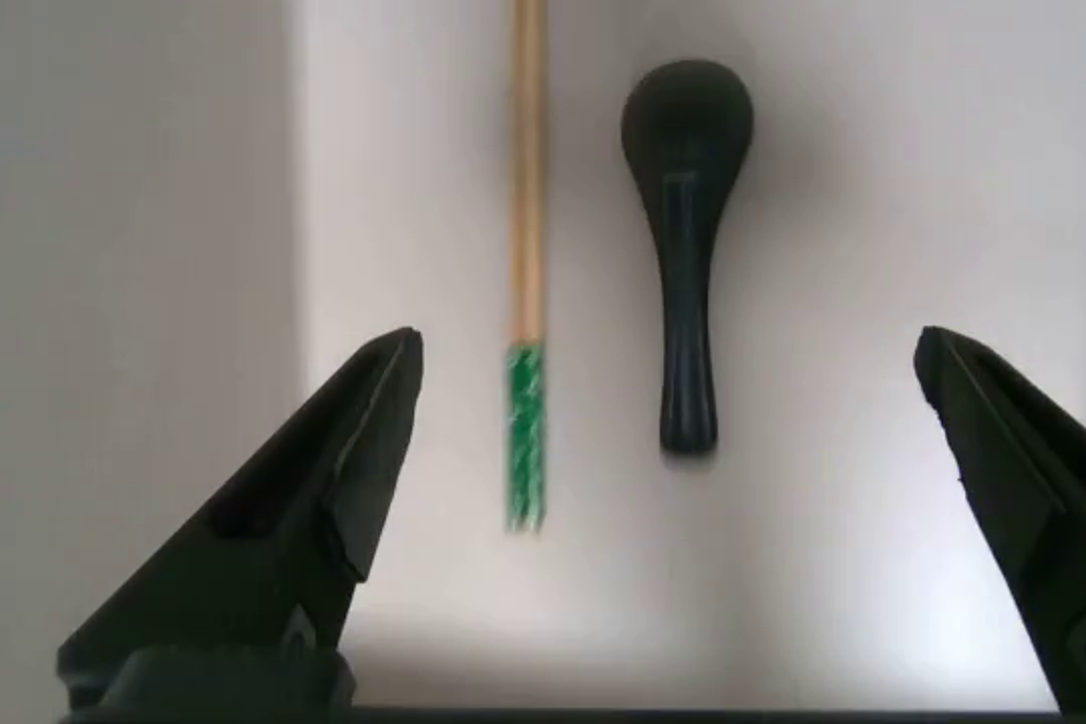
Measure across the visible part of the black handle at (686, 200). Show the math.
Physical span ≈ 14.4 cm
Edge pixels: (686, 61), (686, 453)
Span in pixels = 453 − 61 = 392 px
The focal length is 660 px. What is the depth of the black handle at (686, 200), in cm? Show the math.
Distance from the camera = focal length × physical span ÷ span in pixels = 660 × 14.4 ÷ 392 = 24.2 cm
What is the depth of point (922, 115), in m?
0.248
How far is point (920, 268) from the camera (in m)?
0.254
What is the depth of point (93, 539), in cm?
19.1
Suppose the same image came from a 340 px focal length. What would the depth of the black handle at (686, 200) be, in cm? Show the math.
Distance from the camera = focal length × physical span ÷ span in pixels = 340 × 14.4 ÷ 392 = 12.5 cm
